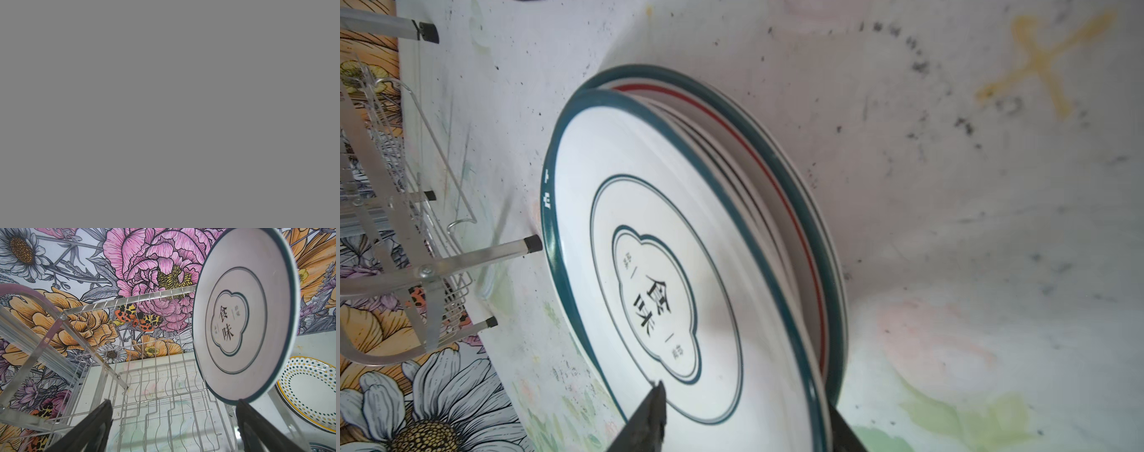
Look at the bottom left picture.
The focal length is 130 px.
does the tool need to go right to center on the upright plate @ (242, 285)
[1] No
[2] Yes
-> [2] Yes
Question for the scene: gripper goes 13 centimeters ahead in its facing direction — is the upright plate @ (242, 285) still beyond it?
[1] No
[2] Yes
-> [1] No
